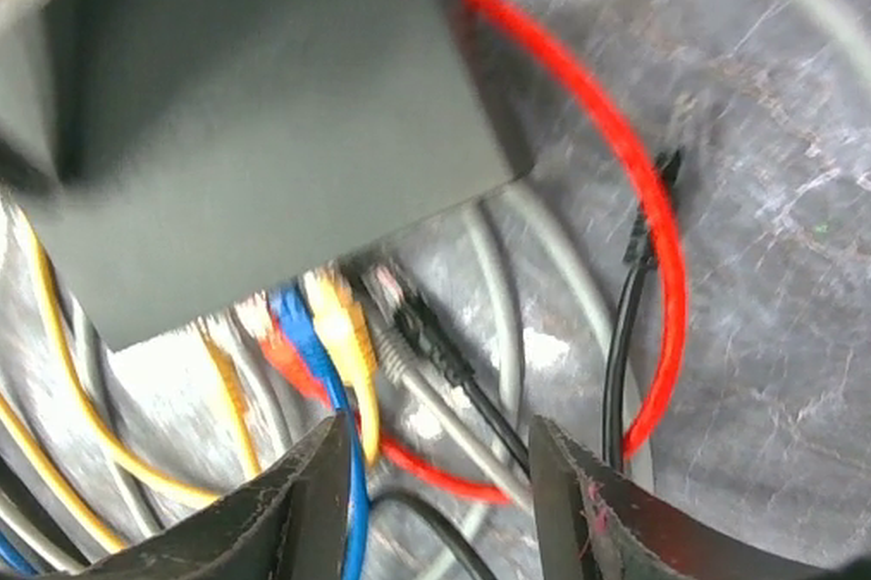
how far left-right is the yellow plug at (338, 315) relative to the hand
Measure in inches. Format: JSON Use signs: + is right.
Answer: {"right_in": -1.2}
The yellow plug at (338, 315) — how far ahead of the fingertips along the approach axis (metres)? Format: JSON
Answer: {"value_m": 0.060}
